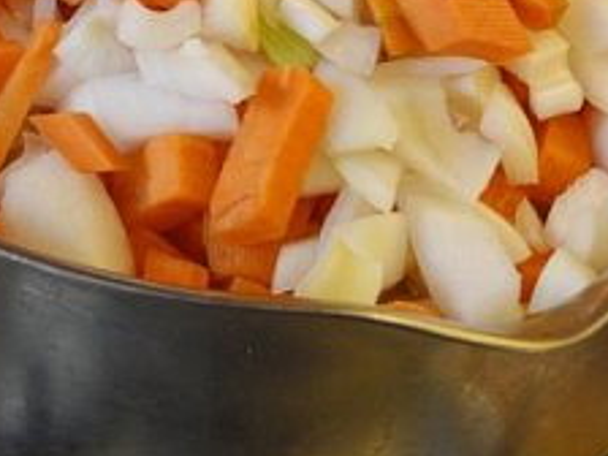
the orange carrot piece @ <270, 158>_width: 1.6 centimetres
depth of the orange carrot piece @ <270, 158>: 50.0 centimetres
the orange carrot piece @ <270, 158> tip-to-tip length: 4.3 centimetres
